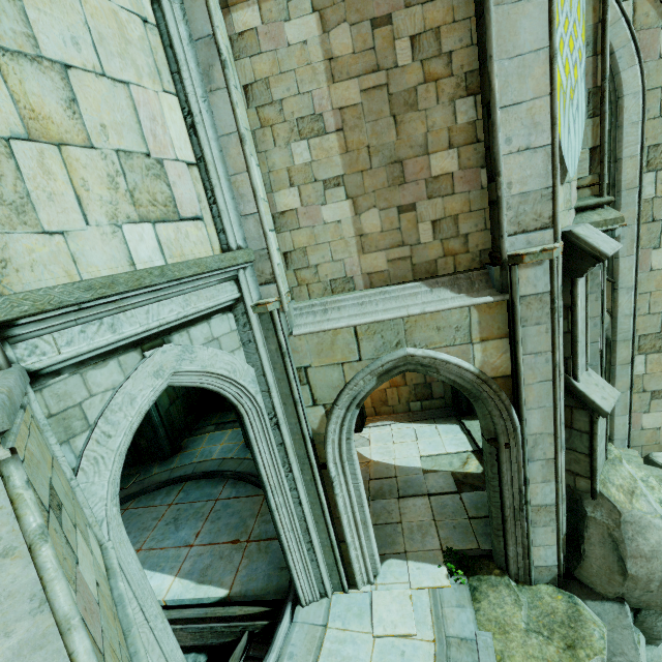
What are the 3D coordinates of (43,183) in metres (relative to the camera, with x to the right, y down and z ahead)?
(-2.74, -1.40, 3.15)

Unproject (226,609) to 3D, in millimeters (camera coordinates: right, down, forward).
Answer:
(-2322, 6165, 7320)

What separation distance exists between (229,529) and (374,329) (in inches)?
302

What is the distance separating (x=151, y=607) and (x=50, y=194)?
4.74 metres

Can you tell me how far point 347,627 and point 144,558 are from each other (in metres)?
5.95

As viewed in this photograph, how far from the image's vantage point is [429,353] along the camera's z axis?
5289 millimetres

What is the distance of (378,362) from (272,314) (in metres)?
1.88

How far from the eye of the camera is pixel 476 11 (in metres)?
4.46

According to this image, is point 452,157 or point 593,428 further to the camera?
point 593,428

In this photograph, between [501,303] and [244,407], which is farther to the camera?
[244,407]

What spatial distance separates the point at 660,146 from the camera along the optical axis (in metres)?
8.77

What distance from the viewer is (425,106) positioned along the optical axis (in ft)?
16.0

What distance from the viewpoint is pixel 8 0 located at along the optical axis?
9.81 ft

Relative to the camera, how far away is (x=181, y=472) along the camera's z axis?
1221 cm

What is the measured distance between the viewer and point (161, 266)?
381cm

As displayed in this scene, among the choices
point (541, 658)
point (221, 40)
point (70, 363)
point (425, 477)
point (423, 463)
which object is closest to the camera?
point (70, 363)

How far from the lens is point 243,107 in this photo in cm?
500

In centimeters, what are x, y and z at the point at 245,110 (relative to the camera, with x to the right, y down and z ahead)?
(-131, -339, 508)

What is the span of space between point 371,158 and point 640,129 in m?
8.69

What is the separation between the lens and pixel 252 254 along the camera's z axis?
5.12 metres

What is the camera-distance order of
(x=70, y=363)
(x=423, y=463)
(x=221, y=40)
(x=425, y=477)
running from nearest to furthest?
(x=70, y=363)
(x=221, y=40)
(x=425, y=477)
(x=423, y=463)

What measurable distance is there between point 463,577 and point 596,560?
2.39 metres

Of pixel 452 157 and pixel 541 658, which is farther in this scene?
pixel 541 658
